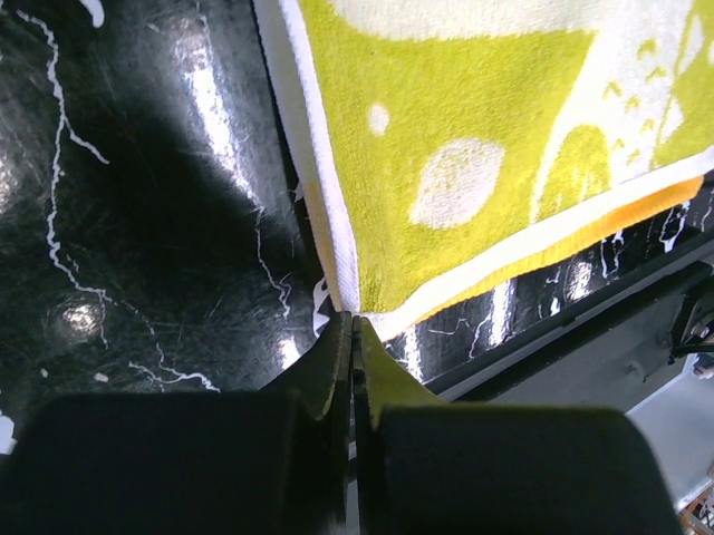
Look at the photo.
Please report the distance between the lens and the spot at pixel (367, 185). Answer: 5.5 inches
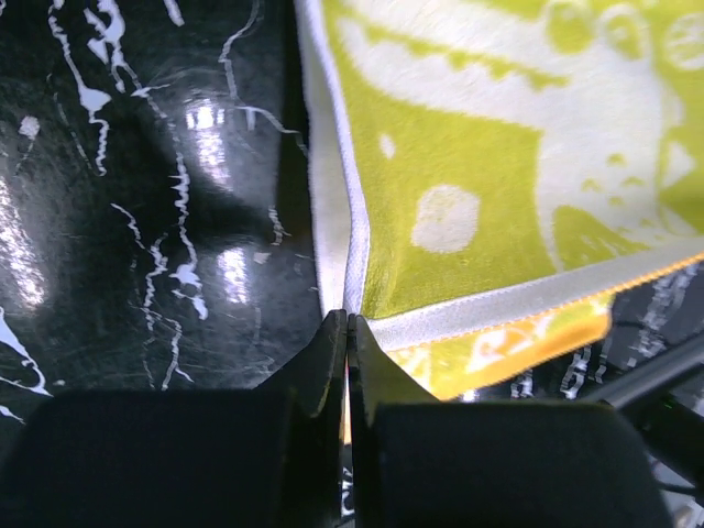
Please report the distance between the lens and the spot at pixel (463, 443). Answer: 1.3 inches
